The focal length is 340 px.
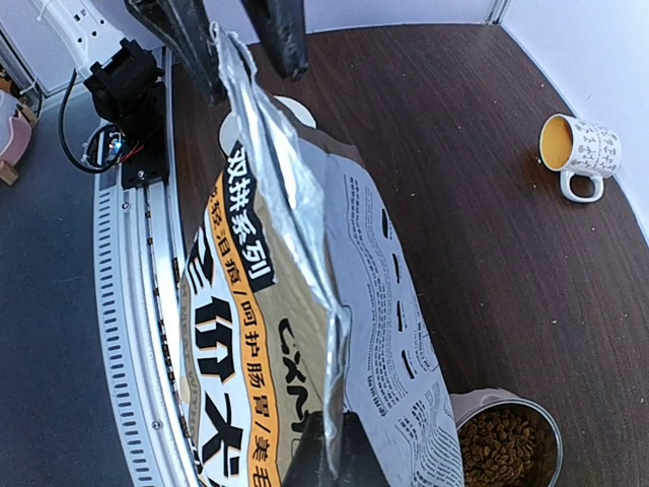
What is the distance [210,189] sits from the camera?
41.6 centimetres

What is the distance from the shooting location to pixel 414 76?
1.687 ft

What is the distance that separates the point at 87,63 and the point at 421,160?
43.7cm

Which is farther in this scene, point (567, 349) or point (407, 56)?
point (407, 56)

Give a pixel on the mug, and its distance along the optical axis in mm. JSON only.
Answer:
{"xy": [578, 147], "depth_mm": 386}

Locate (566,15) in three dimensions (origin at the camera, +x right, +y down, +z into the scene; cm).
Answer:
(46.8, -44.6, 46.5)

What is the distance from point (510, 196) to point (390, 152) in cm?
18.1

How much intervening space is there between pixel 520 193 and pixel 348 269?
15.90 inches

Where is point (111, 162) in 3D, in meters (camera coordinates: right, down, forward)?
(-0.303, -0.109, 0.403)

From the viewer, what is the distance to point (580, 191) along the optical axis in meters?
0.445

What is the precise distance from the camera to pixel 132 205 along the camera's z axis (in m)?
0.398

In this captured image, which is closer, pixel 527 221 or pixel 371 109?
pixel 527 221

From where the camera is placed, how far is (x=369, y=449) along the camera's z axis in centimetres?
6.9

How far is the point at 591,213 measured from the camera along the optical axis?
1.433 ft

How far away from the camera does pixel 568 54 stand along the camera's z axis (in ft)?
1.652

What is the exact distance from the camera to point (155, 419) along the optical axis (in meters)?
0.307

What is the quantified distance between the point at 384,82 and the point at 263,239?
0.477m

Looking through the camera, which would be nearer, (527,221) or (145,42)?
(527,221)
